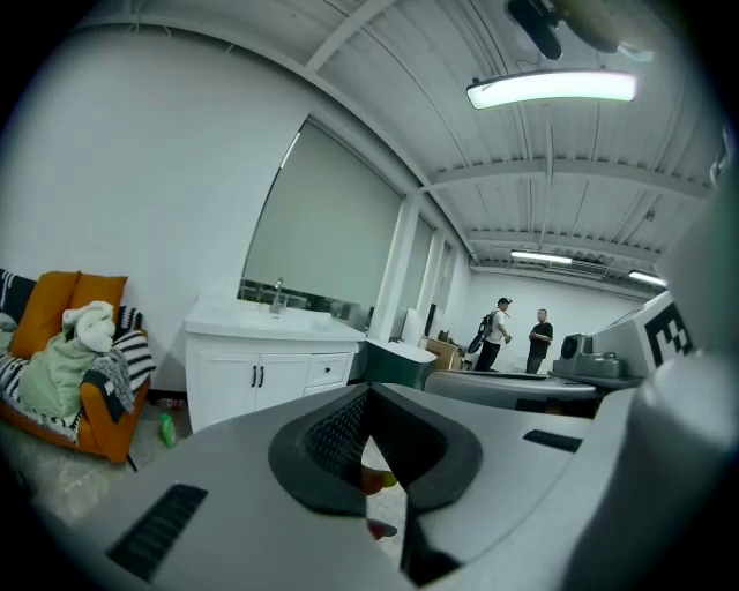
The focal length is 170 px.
Locate a cabinet with one point. [265, 375]
Say the depth of the spot at pixel [289, 331]. In cm, please. No need to be exact. Just the number. 83
How far off is the spot at pixel [319, 365] from whoever took this picture (cm)? No need to be exact. Just the number. 103
